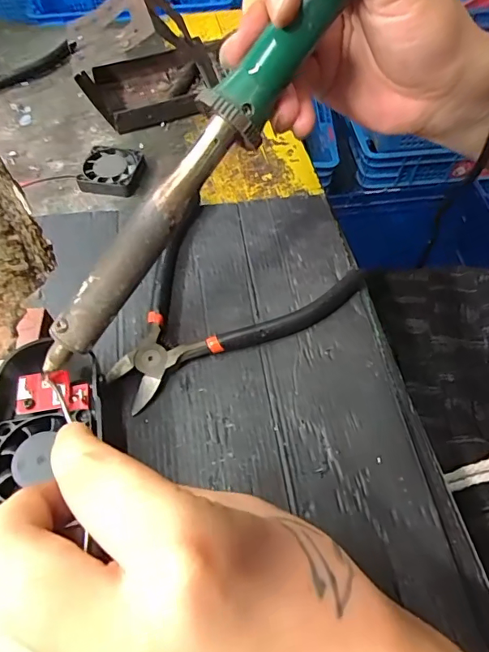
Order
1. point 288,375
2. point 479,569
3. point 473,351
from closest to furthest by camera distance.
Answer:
1. point 479,569
2. point 288,375
3. point 473,351

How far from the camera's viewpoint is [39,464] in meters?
0.202

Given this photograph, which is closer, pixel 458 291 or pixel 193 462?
pixel 193 462

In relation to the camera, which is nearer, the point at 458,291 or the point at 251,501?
the point at 251,501

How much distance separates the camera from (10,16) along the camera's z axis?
1.547m

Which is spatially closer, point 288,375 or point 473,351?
point 288,375

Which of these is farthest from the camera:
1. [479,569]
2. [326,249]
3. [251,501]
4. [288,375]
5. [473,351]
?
[473,351]

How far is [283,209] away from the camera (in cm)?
32.6

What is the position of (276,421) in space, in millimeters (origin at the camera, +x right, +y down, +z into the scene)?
(17, 50, 246)

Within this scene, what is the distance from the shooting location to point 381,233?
1.132m

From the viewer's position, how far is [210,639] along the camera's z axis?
110mm

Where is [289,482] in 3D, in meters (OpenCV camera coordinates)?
(0.022, 0.076, 0.229)

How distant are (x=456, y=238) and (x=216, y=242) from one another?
1.020 m

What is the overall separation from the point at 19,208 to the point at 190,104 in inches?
8.56

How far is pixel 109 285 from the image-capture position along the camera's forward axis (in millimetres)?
205

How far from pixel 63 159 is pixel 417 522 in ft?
1.123

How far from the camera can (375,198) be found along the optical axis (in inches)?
42.41

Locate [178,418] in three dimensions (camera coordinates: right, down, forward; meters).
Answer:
(-0.035, 0.048, 0.249)

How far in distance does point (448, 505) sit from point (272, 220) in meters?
0.203

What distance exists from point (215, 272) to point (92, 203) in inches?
4.43

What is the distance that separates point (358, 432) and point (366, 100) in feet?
0.583

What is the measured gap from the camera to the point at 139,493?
5.14 inches

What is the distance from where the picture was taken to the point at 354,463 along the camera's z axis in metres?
0.233
